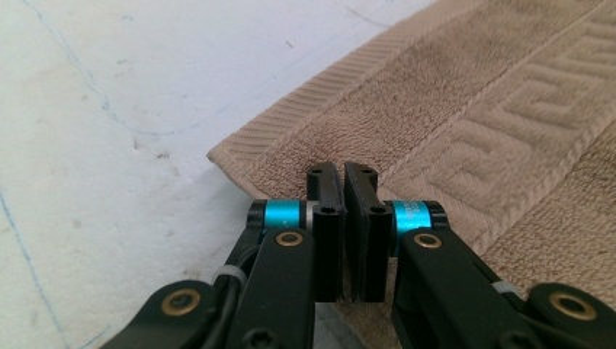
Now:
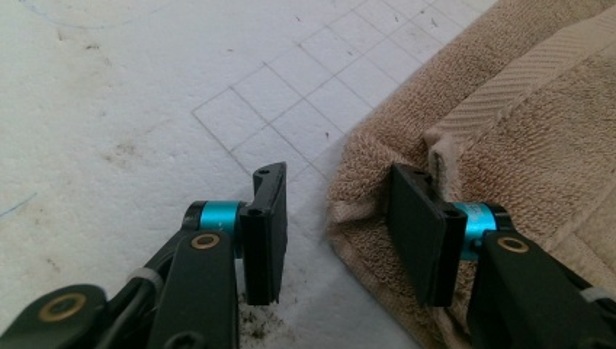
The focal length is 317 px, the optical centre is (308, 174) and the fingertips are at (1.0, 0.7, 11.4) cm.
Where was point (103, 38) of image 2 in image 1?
[173, 145]
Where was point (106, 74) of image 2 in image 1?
[175, 187]
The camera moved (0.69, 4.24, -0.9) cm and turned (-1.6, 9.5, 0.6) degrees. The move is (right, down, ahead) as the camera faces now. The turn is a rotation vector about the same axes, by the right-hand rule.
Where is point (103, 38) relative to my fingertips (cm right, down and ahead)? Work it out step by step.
Match in image 1: (173, 145)
Lens distortion: small
Without the rotation = (173, 145) rotated by (1.6, -9.5, -0.6) degrees = (105, 135)
Disparity in y = 135 - 38 = 97 px
Pixels from centre = 135 - 174 = -39 px
Depth = (focal length · move down - pixels from centre · move ahead) / disparity = (317 · 4.24 - (-39) · (-0.9)) / 97 = (1344.08 - 35.1) / 97 = 1308.98 / 97 = 13.5 cm
Right of the camera = (x - centre x) · depth / focal length = (103 - 308) · 13.5 / 317 = -8.7 cm
Down from the camera = (y - centre y) · depth / focal length = (38 - 174) · 13.5 / 317 = -5.8 cm
Offset = (right, down, depth) - fingertips = (-8.7, -5.8, 13.5) - (1.0, 0.7, 11.4) = (-9.7, -6.5, 2.1) cm
If I closed now, would that point be between the fingertips? no
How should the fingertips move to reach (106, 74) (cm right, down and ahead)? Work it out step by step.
Match in image 1: (175, 187)
Lens distortion: small
Without the rotation = (175, 187) rotated by (1.6, -9.5, -0.6) degrees = (108, 181)
Disparity in y = 181 - 74 = 107 px
Pixels from centre = 181 - 174 = 7 px
Depth = (focal length · move down - pixels from centre · move ahead) / disparity = (317 · 4.24 - 7 · (-0.9)) / 107 = (1344.08 - (-6.3)) / 107 = 1350.38 / 107 = 12.6 cm
Right of the camera = (x - centre x) · depth / focal length = (106 - 308) · 12.6 / 317 = -8.0 cm
Down from the camera = (y - centre y) · depth / focal length = (74 - 174) · 12.6 / 317 = -4.0 cm
Offset = (right, down, depth) - fingertips = (-8.0, -4.0, 12.6) - (1.0, 0.7, 11.4) = (-9.0, -4.7, 1.2) cm
If I closed now, would that point be between the fingertips? no
